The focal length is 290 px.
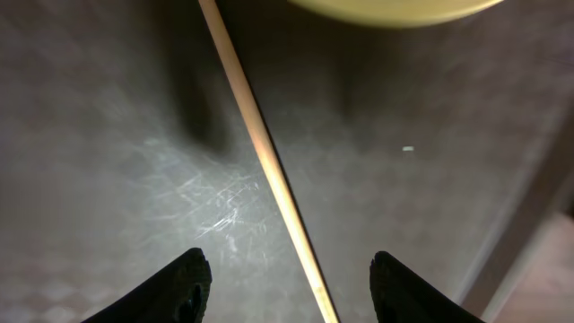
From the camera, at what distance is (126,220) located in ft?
0.44

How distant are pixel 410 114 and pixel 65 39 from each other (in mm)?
142

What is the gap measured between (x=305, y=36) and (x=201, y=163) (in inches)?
2.73

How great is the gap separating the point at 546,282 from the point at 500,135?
0.14 meters

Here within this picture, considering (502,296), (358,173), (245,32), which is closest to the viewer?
(245,32)

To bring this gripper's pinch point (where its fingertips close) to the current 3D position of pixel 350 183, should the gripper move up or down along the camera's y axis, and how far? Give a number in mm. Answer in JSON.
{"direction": "up", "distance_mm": 23}

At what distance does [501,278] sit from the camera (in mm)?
190

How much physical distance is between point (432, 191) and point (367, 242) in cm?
4.5

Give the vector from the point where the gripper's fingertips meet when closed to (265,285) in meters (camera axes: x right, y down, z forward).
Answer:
(-0.012, 0.036, 0.068)

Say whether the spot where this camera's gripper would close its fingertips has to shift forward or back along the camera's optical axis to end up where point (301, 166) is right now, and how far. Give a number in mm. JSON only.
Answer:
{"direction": "forward", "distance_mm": 42}

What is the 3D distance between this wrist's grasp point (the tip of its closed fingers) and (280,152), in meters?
0.05

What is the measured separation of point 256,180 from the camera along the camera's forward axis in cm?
13.7

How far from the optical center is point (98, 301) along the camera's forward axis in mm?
150

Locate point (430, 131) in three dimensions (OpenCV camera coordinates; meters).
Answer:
(0.068, -0.015, 0.140)

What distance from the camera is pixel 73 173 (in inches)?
4.82

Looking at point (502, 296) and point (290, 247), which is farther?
point (502, 296)

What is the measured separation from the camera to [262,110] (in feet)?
0.41

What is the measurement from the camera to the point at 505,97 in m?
0.14

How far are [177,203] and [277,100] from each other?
66 mm

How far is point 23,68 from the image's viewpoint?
0.344 ft

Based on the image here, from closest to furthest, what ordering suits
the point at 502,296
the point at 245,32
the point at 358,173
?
the point at 245,32 → the point at 358,173 → the point at 502,296

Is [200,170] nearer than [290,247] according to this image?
Yes

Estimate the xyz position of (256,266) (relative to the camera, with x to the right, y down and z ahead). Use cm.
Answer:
(-1.8, 5.7, 15.7)

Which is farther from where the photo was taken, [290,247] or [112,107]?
[290,247]

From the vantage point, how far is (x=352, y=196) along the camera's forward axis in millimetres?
148

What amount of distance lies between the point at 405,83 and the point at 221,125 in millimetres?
83

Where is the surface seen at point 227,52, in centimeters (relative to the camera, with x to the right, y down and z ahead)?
(-2.4, -4.2, 11.2)
